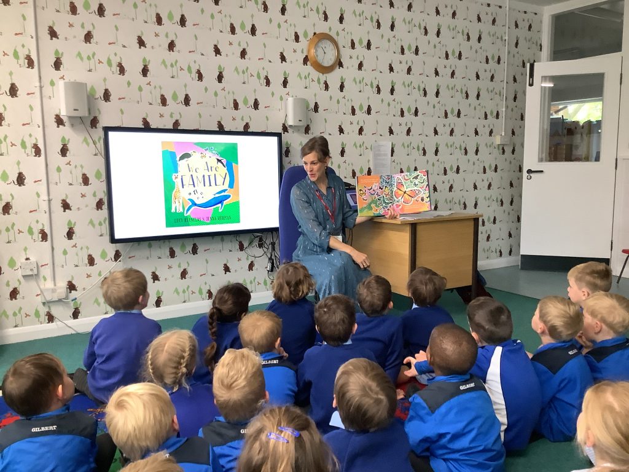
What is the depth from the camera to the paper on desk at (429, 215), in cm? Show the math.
Edge pixels: (397, 218), (453, 212)
Actual size across the view: about 40.6 cm
Size in pixels = sqrt((453 - 397)^2 + (218 - 212)^2) = 56 px
Focal length: about 500 px
Depth = focal length * actual size / size in pixels = 500 * 40.6 / 56 = 362.5 cm
